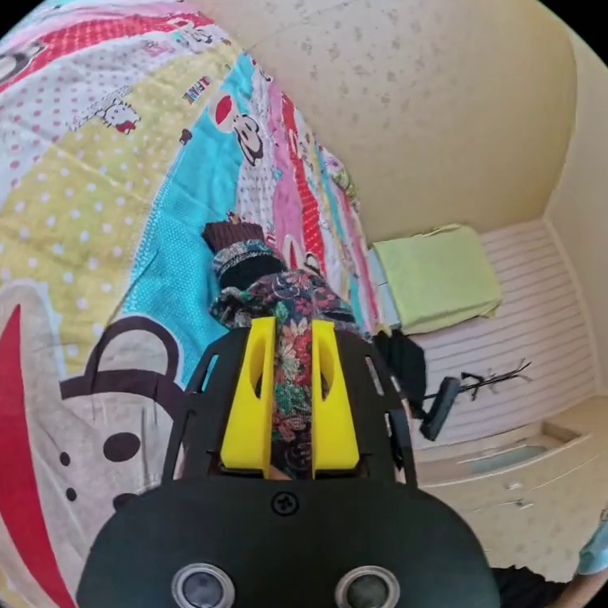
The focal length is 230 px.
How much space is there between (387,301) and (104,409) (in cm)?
245.0

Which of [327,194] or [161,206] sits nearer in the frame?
[161,206]

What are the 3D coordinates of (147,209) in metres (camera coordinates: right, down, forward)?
(-0.151, -0.097, 0.182)

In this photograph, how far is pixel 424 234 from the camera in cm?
235.6

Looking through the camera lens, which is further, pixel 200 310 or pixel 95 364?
pixel 200 310

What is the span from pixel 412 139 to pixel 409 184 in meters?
0.468

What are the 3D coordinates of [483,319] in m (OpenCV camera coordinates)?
(2.189, 0.137, 2.262)

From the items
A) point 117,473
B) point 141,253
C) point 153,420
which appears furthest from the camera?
point 141,253

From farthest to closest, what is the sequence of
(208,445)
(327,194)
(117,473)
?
(327,194), (117,473), (208,445)

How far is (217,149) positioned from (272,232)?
186mm

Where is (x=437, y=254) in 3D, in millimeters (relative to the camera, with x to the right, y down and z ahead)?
(1455, -571, 2243)

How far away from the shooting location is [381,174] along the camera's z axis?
166.2 centimetres

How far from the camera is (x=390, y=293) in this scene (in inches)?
91.56

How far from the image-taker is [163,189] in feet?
0.678

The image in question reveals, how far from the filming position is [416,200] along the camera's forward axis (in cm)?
192.7

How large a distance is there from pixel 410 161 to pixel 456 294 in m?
1.418

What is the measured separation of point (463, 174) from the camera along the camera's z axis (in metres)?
1.588

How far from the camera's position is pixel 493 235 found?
230.6cm

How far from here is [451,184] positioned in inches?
67.78

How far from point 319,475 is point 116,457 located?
0.459ft

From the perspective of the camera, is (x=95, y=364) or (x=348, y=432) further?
(x=95, y=364)

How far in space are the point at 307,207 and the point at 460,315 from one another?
2.320 meters

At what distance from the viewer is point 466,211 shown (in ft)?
6.684
